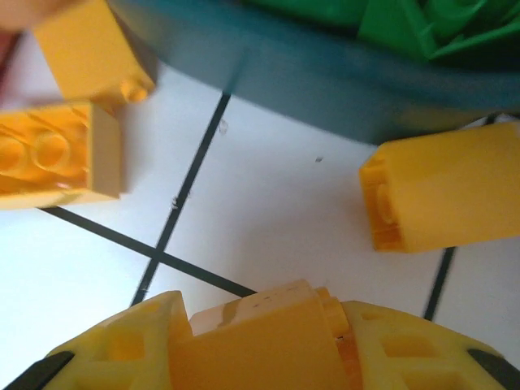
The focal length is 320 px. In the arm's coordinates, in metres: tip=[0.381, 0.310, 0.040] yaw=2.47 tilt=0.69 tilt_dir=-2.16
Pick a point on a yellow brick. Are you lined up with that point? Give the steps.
Yellow brick: pixel (260, 321)
Going straight down, the gripper lands at: (266, 316)
Gap right in the picture ≈ 0.001 m
Gap up in the picture ≈ 0.002 m
Picture right, in the arm's axes = (cos(yaw), sin(yaw)) = (cos(2.47), sin(2.47)) = (-0.783, 0.622)
Picture up, in the arm's axes = (-sin(yaw), cos(yaw)) = (-0.622, -0.783)
Move = gap right × picture right + gap up × picture up = 0.001 × (-0.783, 0.622) + 0.002 × (-0.622, -0.783) = (-0.002, -0.001) m
Target = tip + move = (0.381, 0.310) + (-0.002, -0.001) = (0.379, 0.309) m
Distance to move = √((-0.002)² + (-0.001)²) = 0.002 m
Lined up (within 0.02 m)? 0.002 < 0.02, so yes
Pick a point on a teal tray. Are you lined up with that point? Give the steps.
Teal tray: pixel (325, 89)
Going straight down, the gripper lands at: (266, 316)
Gap right in the picture ≈ 0.017 m
Gap up in the picture ≈ 0.054 m
Picture right, in the arm's axes = (cos(yaw), sin(yaw)) = (cos(2.47), sin(2.47)) = (-0.783, 0.622)
Picture up, in the arm's axes = (-sin(yaw), cos(yaw)) = (-0.622, -0.783)
Move = gap right × picture right + gap up × picture up = 0.017 × (-0.783, 0.622) + 0.054 × (-0.622, -0.783) = (-0.047, -0.032) m
Target = tip + move = (0.381, 0.310) + (-0.047, -0.032) = (0.334, 0.278) m
Distance to move = √((-0.047)² + (-0.032)²) = 0.057 m
Lined up (within 0.02 m)? 0.057 ≥ 0.02, so no
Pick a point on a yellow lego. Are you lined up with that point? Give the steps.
Yellow lego: pixel (57, 154)
Going straight down, the gripper lands at: (266, 316)
Gap right in the picture ≈ -0.072 m
Gap up in the picture ≈ 0.053 m
Picture right, in the arm's axes = (cos(yaw), sin(yaw)) = (cos(2.47), sin(2.47)) = (-0.783, 0.622)
Picture up, in the arm's axes = (-sin(yaw), cos(yaw)) = (-0.622, -0.783)
Move = gap right × picture right + gap up × picture up = -0.072 × (-0.783, 0.622) + 0.053 × (-0.622, -0.783) = (0.023, -0.086) m
Target = tip + move = (0.381, 0.310) + (0.023, -0.086) = (0.404, 0.224) m
Distance to move = √(0.023² + (-0.086)²) = 0.089 m
Lined up (within 0.02 m)? 0.089 ≥ 0.02, so no
